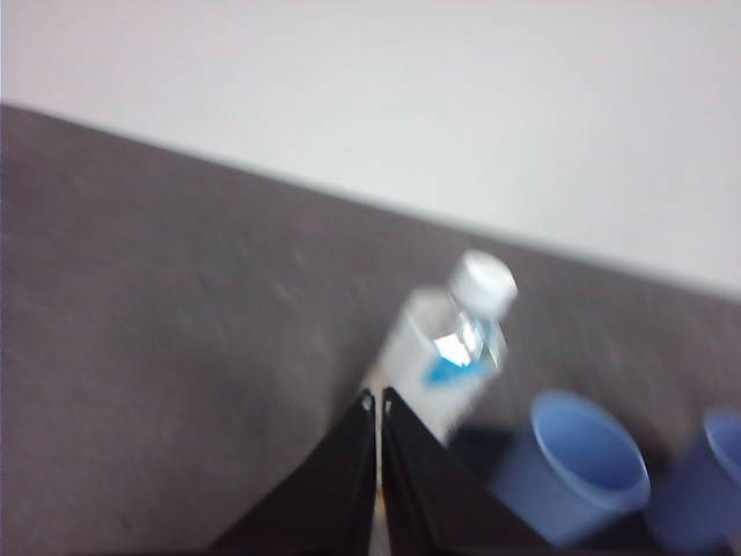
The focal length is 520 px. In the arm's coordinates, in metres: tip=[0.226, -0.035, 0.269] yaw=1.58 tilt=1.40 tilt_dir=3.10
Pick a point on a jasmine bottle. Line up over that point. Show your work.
Jasmine bottle: pixel (449, 359)
Going straight down, the gripper lands: below the picture
Gap right in the picture ≈ 0.062 m
Gap up in the picture ≈ 0.124 m
Picture right, in the arm's axes = (cos(yaw), sin(yaw)) = (cos(1.58), sin(1.58)) = (-0.009, 1.000)
Picture up, in the arm's axes = (-sin(yaw), cos(yaw)) = (-1.000, -0.009)
Move = gap right × picture right + gap up × picture up = 0.062 × (-0.009, 1.000) + 0.124 × (-1.000, -0.009) = (-0.125, 0.061) m
Target = tip + move = (0.226, -0.035) + (-0.125, 0.061) = (0.101, 0.026) m
Length of the move = √((-0.125)² + 0.061²) = 0.139 m
Lined up before moving (within 0.02 m)? 0.139 ≥ 0.02, so no
